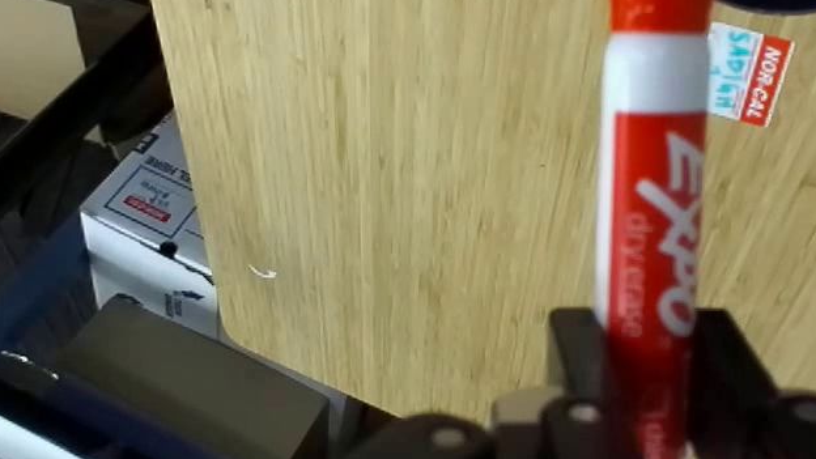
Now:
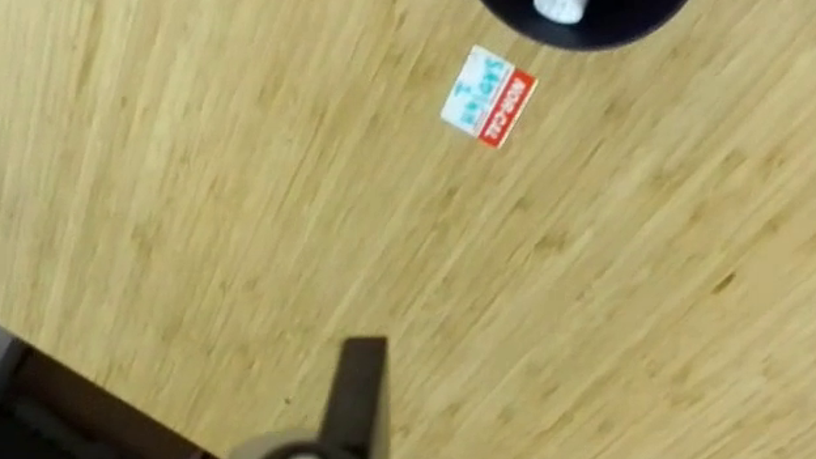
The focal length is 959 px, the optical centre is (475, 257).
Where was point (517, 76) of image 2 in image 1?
[768, 44]
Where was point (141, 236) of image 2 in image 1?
[428, 286]
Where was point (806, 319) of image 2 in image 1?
out of view
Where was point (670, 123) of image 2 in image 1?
out of view
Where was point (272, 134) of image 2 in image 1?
[524, 163]
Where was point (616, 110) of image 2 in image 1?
out of view
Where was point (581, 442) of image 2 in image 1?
out of view
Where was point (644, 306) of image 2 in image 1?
out of view
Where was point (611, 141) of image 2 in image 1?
out of view
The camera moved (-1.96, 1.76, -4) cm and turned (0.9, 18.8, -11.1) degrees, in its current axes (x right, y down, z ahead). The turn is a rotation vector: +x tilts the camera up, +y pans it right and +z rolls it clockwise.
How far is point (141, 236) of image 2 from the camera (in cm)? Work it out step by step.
In image 1: (428, 286)
Lens distortion: small
Without the rotation = (428, 286) rotated by (-0.9, -18.8, 11.1) degrees = (90, 261)
Shift in x = 90 - 141 = -51 px
Pixels from centre = 90 - 475 = -385 px
Depth = (focal length * move right - pixels from centre * move ahead) / shift = (959 * (-1.96) - (-385) * (-4)) / (-51) = (-1879.64 - 1540) / (-51) = -3419.64 / (-51) = 67.1 cm
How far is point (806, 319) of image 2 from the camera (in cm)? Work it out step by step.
In image 1: out of view, so can't triangulate
Depth by eye ~ 53.7 cm
